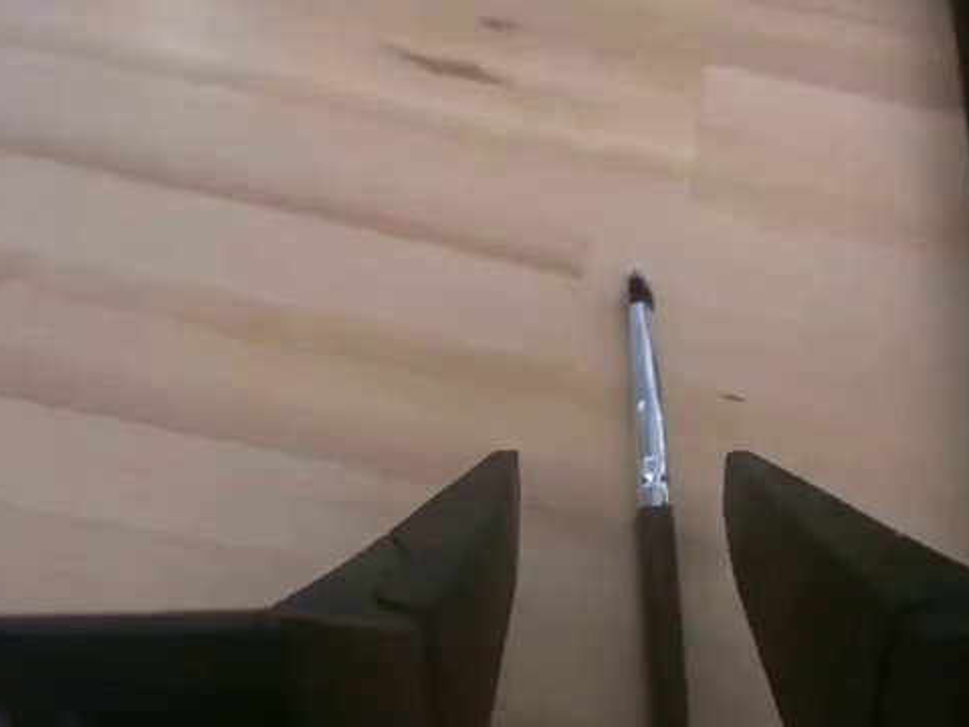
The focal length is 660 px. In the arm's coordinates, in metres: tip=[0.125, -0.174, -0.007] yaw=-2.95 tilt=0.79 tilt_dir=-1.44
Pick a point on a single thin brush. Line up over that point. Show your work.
Single thin brush: pixel (642, 455)
Spot straight below the gripper: (613, 506)
Gap right in the image ≈ 0.006 m
Gap up in the image ≈ 0.010 m
Image right, in the arm's axes = (cos(yaw), sin(yaw)) = (cos(-2.95), sin(-2.95)) = (-0.982, -0.190)
Image up, in the arm's axes = (-sin(yaw), cos(yaw)) = (0.190, -0.982)
Move = gap right × image right + gap up × image up = 0.006 × (-0.982, -0.190) + 0.010 × (0.190, -0.982) = (-0.004, -0.011) m
New position = tip + move = (0.125, -0.174) + (-0.004, -0.011) = (0.121, -0.185) m
Distance to move = √((-0.004)² + (-0.011)²) = 0.012 m
Lined up to begin with (within 0.02 m)? 0.012 < 0.02, so yes
